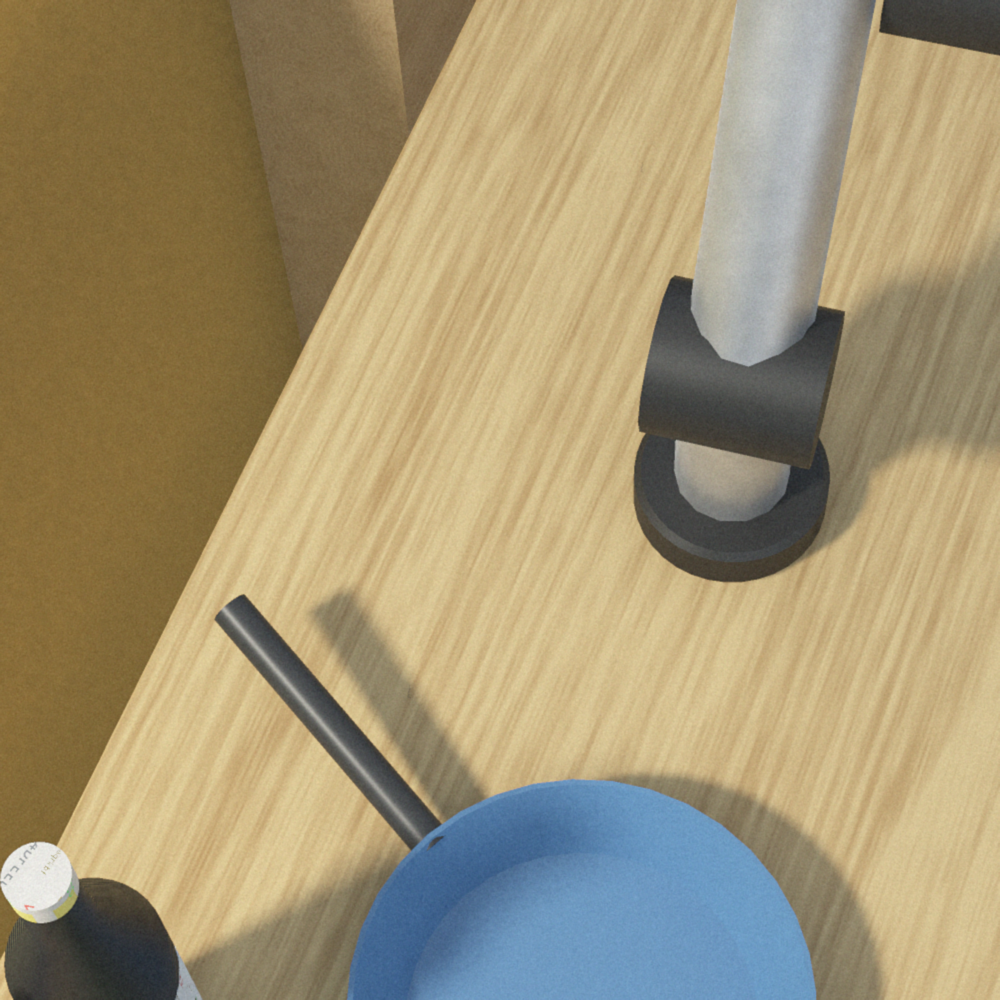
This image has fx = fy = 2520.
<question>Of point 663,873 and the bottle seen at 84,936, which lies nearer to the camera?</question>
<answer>The bottle seen at 84,936.</answer>
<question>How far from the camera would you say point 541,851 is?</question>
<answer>137 cm.</answer>
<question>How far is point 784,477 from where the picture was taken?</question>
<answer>141 cm.</answer>
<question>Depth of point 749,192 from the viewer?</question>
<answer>124 cm.</answer>
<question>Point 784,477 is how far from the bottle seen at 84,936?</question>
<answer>50 cm.</answer>
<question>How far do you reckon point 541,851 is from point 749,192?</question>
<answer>38 cm.</answer>
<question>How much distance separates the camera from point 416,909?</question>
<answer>134 cm.</answer>
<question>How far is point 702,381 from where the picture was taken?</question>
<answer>130 cm.</answer>
